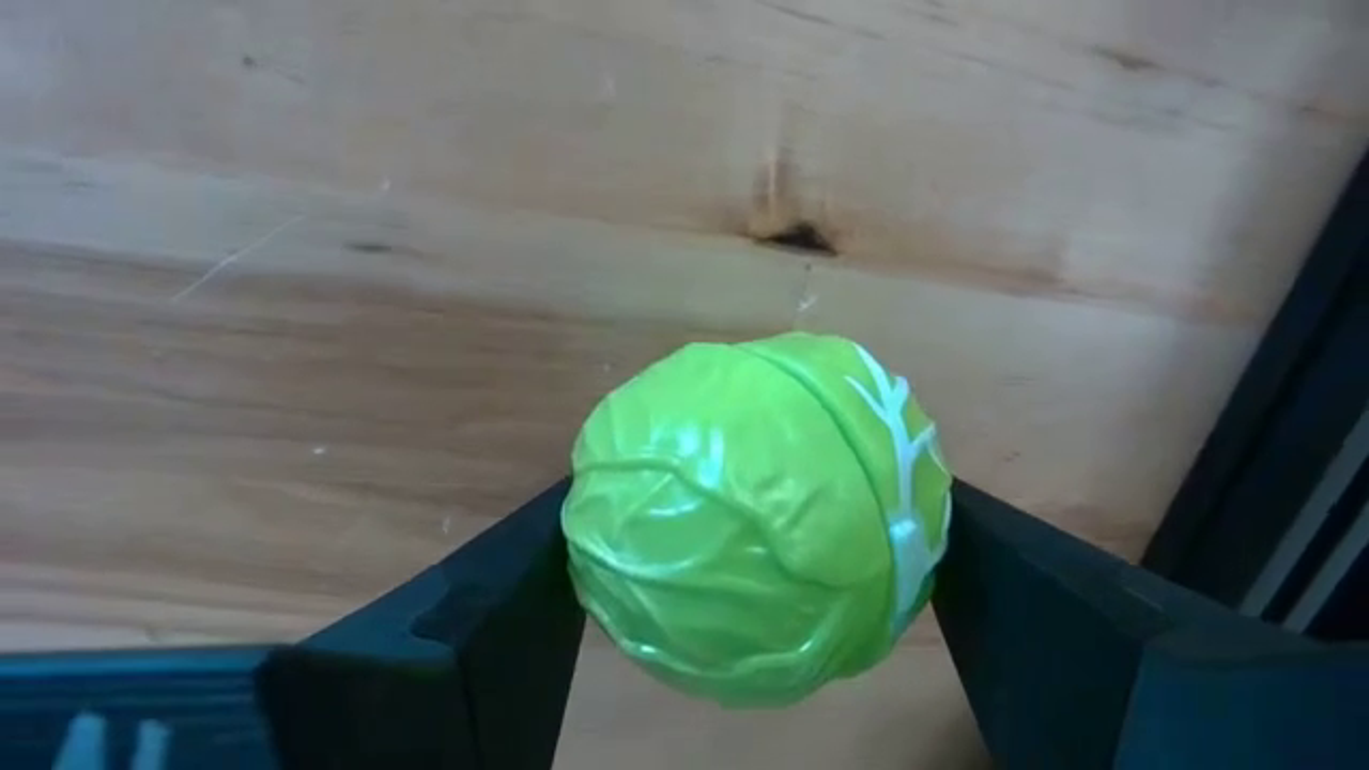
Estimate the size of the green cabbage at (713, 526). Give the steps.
True span ≈ 4.8 cm
Edge pixels: (567, 542), (950, 501)
Span in pixels = √((950 − 567)² + (542 − 501)²) = 385 px
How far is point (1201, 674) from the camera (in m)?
0.054
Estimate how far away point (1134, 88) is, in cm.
10.4
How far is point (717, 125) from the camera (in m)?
0.096
